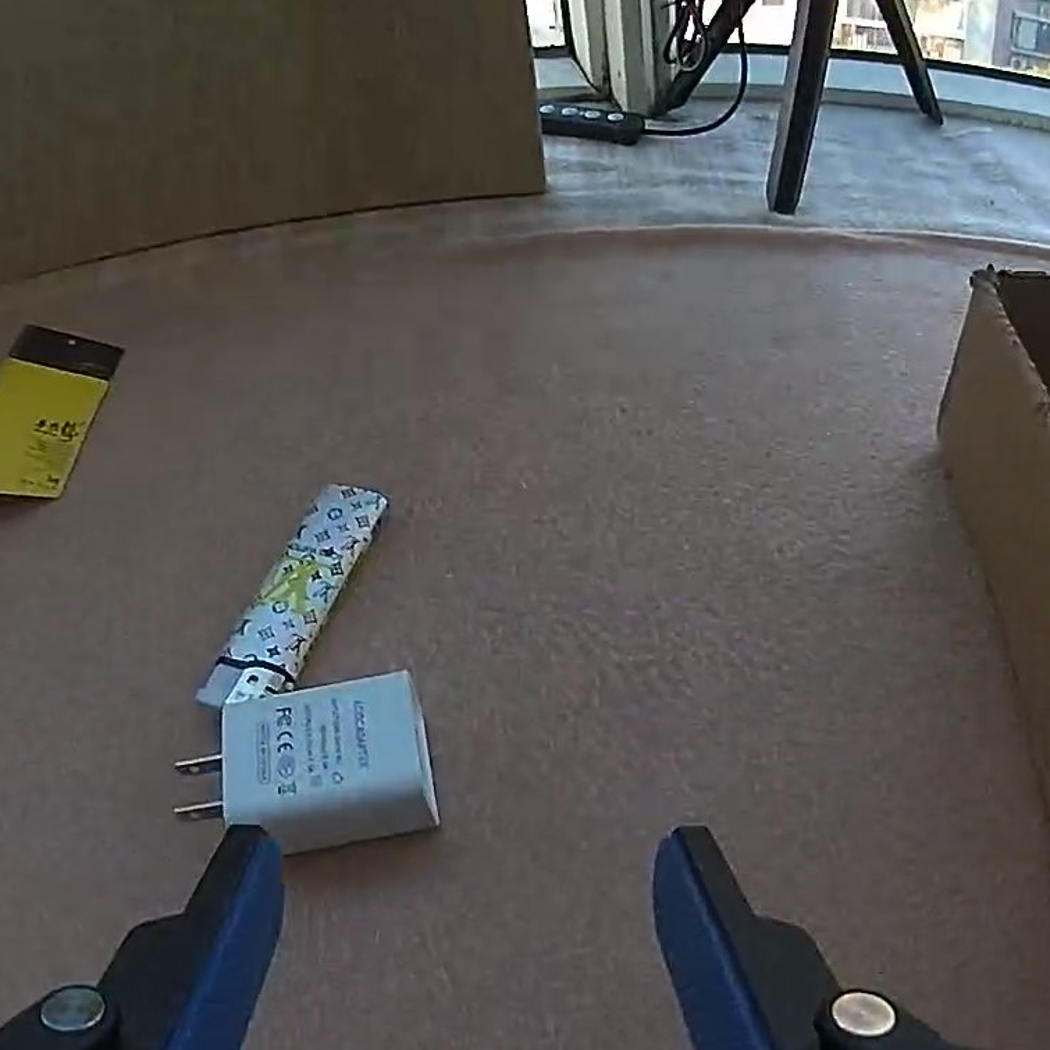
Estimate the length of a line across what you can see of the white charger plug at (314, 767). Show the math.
Real size ≈ 4.8 cm
Edge pixels: (221, 784), (427, 748)
Size in the image = √((427 − 221)² + (784 − 748)²) = 209 px
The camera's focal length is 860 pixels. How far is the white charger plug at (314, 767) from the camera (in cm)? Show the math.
Depth = focal length × real size ÷ size in the image = 860 × 4.8 ÷ 209 = 19.8 cm
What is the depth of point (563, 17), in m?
0.424
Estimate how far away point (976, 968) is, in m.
0.155
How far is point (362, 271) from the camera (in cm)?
34.9
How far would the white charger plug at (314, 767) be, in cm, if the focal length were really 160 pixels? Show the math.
Depth = focal length × real size ÷ size in the image = 160 × 4.8 ÷ 209 = 3.7 cm
